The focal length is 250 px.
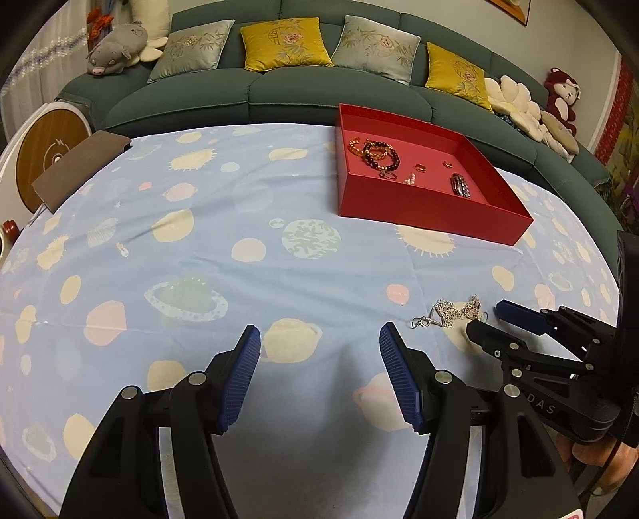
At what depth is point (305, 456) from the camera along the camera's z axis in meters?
0.114

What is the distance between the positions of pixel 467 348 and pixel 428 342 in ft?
0.121

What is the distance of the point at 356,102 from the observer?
73.9 centimetres

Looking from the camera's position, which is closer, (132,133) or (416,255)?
(416,255)

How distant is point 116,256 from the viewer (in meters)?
0.178

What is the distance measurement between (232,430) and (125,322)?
0.379 feet

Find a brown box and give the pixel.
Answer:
(80,168)

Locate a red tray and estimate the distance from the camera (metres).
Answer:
[423, 208], 0.220 metres

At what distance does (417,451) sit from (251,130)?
449 millimetres

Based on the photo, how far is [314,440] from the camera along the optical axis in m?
0.120

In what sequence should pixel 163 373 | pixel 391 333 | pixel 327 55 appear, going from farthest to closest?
pixel 327 55, pixel 163 373, pixel 391 333

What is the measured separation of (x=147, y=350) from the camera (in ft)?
0.445

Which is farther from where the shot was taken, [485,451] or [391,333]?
[391,333]

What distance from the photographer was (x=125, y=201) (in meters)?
0.226

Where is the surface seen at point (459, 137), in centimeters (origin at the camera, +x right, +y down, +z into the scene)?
(25.4, -24.1, 35.8)

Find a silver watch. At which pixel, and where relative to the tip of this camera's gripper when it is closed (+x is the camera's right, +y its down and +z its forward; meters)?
(460, 186), offset (0.197, -0.151, 0.165)

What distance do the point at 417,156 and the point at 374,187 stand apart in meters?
0.216

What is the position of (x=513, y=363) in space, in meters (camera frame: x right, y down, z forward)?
(0.116, 0.057, 0.108)

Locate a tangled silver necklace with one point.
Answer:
(451, 311)

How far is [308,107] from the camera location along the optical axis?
2.436 feet

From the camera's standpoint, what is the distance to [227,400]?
69 mm
